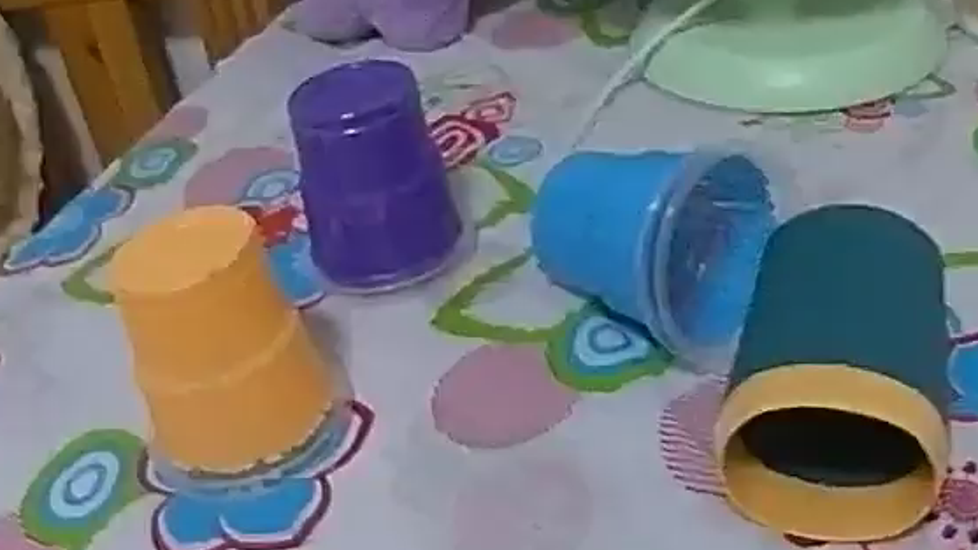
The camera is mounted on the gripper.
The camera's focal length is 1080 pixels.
Which image half, left or right, should the arm drop a lid in so it is on the other side from the orange cup near 236,376? -> right
In a horizontally flipped print of this photo, which half, right or left, should you tell a friend to check for the cotton swab holder near 841,392? -> left
